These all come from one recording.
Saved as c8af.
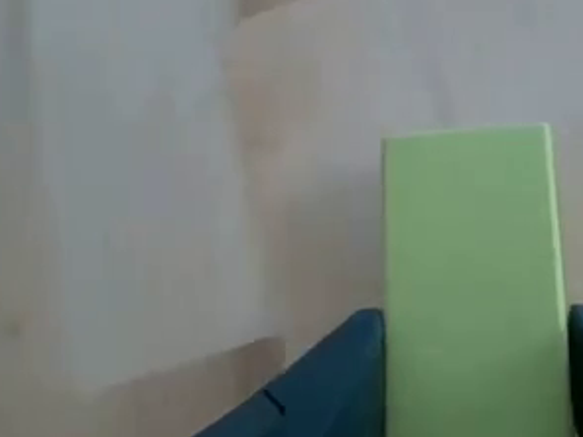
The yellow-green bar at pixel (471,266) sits 9.2 cm from the camera.
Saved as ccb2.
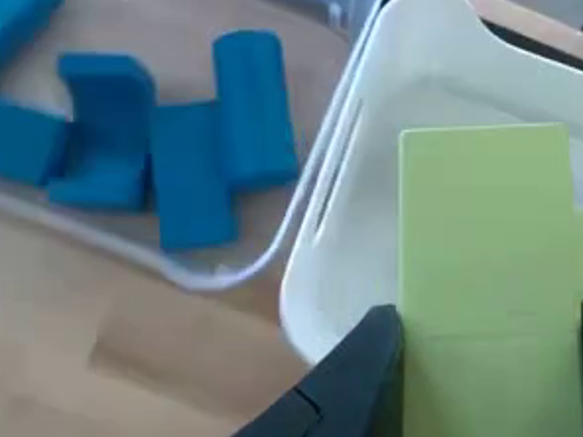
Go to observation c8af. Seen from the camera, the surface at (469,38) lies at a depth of 11.2 cm.
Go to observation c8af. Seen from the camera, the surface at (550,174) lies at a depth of 9.2 cm.
